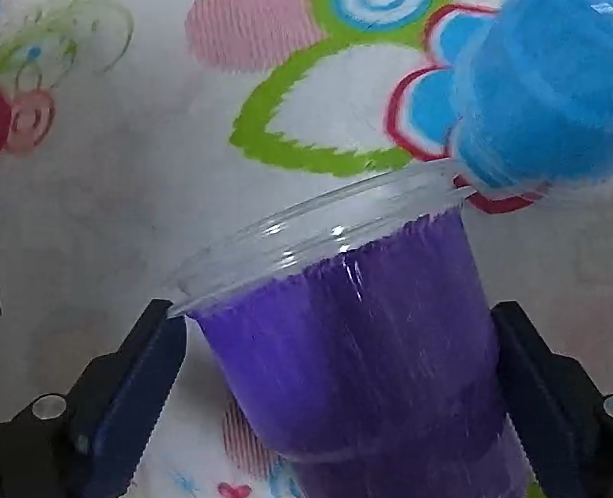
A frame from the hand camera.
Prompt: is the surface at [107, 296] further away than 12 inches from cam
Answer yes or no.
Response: no

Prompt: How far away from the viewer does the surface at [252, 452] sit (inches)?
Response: It's about 5.8 inches away.

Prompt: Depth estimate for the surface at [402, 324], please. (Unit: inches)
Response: Depth: 3.5 inches.

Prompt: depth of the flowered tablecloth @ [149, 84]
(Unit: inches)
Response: The camera is 7.0 inches from the flowered tablecloth @ [149, 84].

